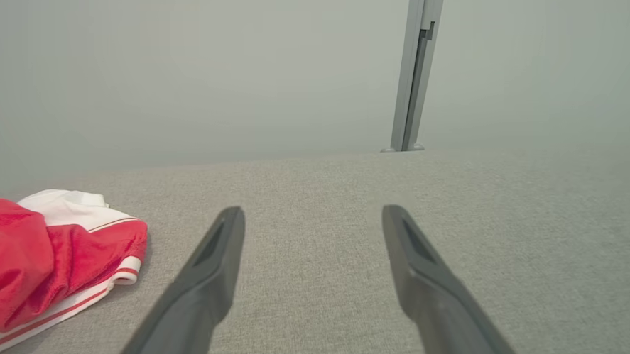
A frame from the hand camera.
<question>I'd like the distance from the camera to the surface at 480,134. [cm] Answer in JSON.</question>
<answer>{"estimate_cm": 83.1}</answer>
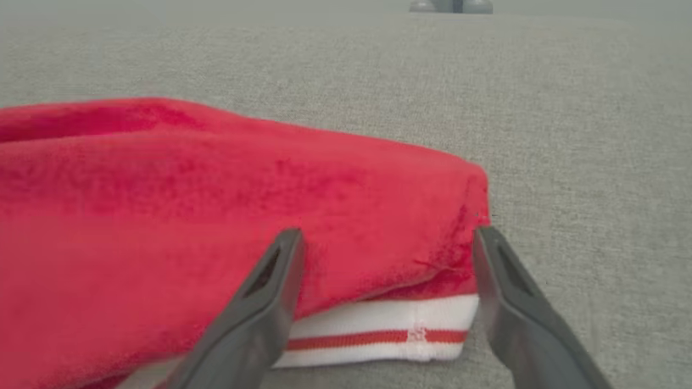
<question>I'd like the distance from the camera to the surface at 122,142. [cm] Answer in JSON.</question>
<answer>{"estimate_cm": 12.3}</answer>
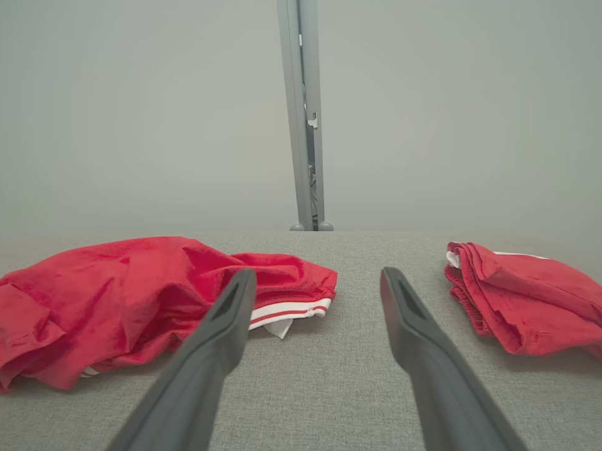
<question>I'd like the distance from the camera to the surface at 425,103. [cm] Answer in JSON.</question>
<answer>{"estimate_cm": 64.7}</answer>
